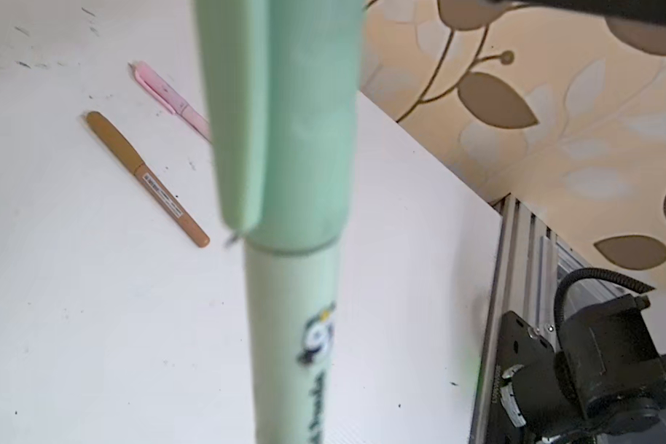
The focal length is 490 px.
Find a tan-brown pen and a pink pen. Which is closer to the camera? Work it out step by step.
Tan-brown pen: pixel (108, 134), depth ≈ 39.8 cm
Pink pen: pixel (152, 82), depth ≈ 45.5 cm
Depths: 39.8 < 45.5
Closer to the camera: tan-brown pen
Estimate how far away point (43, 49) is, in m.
0.42
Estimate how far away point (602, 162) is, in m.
0.64
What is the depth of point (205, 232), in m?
0.41
